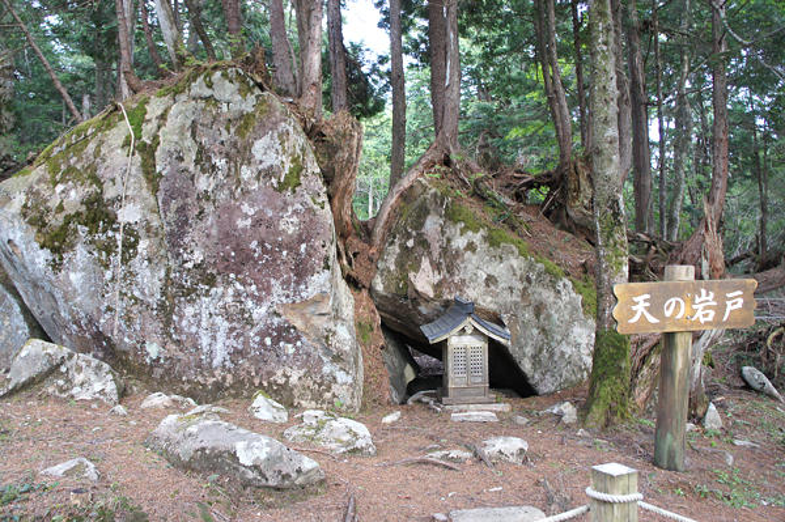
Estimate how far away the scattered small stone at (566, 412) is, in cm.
648.8
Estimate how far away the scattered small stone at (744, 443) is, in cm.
601.0
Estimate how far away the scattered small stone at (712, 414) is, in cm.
650.0
